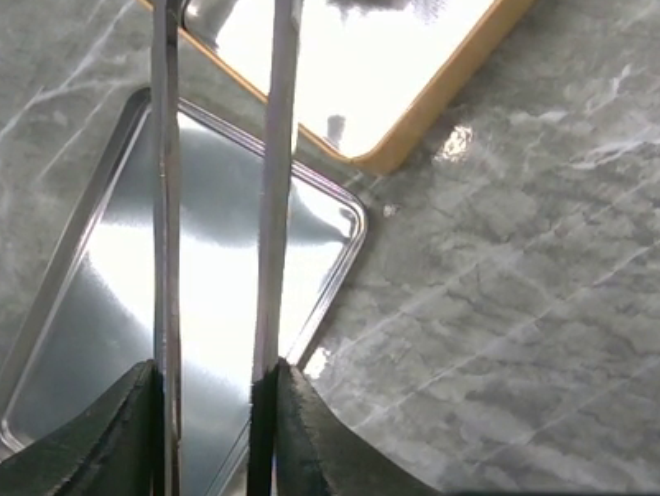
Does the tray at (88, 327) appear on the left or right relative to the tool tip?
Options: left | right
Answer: left
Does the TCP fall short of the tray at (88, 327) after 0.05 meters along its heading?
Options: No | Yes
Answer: Yes
